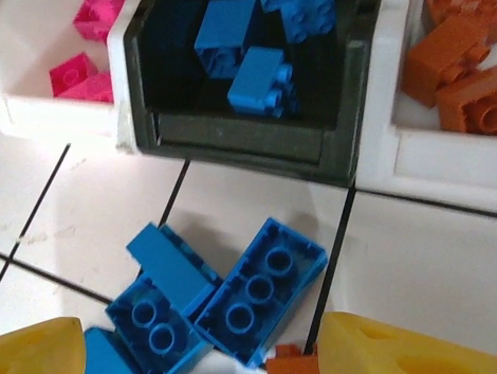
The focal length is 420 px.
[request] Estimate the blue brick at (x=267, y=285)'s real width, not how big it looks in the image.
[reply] 33 millimeters
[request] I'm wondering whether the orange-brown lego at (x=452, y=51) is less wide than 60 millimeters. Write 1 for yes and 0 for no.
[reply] 1
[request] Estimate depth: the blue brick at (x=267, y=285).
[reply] 196 millimeters
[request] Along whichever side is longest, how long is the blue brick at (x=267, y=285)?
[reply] 64 millimeters
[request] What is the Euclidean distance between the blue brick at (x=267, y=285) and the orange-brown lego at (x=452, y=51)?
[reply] 142 millimeters
